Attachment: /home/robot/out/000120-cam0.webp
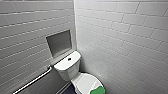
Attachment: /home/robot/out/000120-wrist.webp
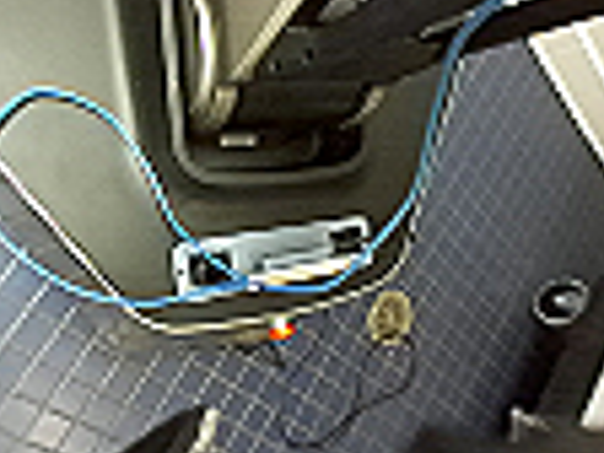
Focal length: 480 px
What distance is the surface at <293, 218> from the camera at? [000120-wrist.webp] ~48.0 centimetres.
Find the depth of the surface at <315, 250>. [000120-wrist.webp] ~49.2 centimetres.
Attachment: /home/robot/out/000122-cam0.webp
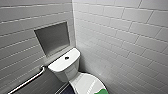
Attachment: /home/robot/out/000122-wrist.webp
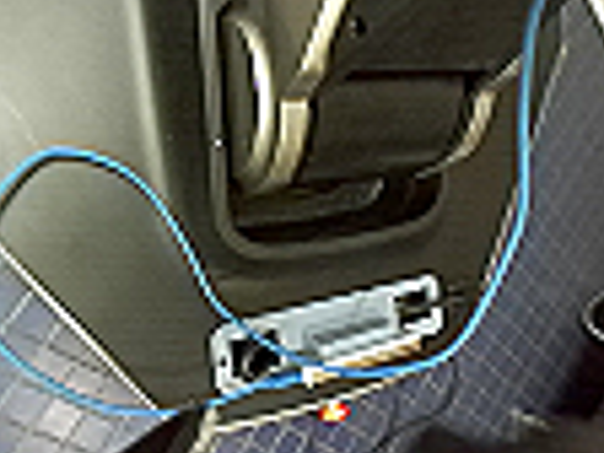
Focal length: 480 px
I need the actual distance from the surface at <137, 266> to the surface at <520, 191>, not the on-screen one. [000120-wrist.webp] ~107.7 centimetres.
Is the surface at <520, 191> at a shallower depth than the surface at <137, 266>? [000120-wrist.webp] No.
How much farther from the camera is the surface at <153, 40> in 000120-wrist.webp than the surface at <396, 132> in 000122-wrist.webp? 7.5 centimetres.
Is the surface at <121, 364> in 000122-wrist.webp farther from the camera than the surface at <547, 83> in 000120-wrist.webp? No.
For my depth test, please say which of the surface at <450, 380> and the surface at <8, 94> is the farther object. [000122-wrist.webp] The surface at <450, 380>.
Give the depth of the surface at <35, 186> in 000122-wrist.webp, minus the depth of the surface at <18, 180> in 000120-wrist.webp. -6.7 centimetres.
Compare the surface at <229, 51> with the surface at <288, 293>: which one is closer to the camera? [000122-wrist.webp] The surface at <229, 51>.
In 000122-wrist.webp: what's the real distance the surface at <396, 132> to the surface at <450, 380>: ~80.6 centimetres.
